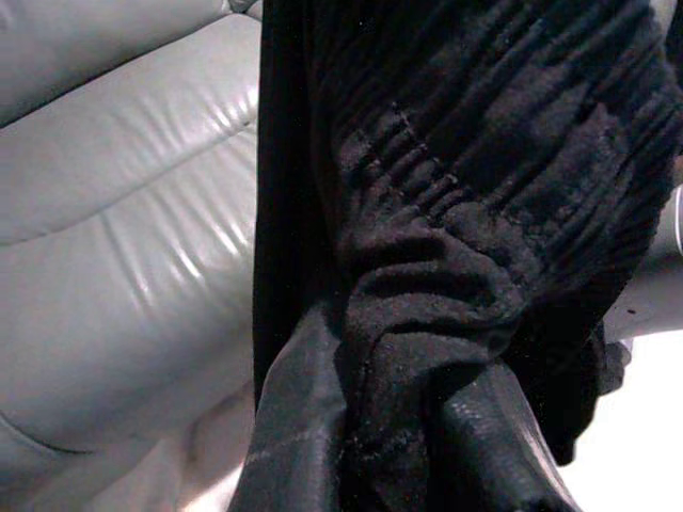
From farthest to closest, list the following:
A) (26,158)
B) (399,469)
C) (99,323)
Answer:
1. (26,158)
2. (99,323)
3. (399,469)

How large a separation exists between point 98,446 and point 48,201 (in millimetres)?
283

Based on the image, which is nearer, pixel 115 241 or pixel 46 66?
pixel 115 241

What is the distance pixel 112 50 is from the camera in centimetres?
64.4

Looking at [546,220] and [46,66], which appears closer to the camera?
[546,220]

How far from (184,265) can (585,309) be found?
38.9 centimetres

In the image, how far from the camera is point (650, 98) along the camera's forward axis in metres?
0.06

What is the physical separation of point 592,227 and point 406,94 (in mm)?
34

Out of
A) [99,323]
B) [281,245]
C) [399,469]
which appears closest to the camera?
[399,469]

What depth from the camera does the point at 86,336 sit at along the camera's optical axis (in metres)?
0.39

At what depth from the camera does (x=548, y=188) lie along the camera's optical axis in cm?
6.0

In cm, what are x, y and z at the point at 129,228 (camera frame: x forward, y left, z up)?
(44.8, 22.2, 2.8)

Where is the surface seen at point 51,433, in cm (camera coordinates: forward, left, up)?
(39.5, 26.8, -16.3)

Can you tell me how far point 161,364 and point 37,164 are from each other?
326 millimetres

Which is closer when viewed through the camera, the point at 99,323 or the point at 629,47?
the point at 629,47

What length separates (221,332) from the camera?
44.0cm

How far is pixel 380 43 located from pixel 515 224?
34 millimetres

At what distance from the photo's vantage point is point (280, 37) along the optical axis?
8.4 cm

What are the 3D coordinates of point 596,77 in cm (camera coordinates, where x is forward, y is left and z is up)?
(6.1, -3.6, 2.5)

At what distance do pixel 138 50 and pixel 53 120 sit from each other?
0.17 metres

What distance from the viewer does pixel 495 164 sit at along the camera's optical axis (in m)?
0.06

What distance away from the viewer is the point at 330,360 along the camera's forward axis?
64 mm

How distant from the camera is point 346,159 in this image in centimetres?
7.0
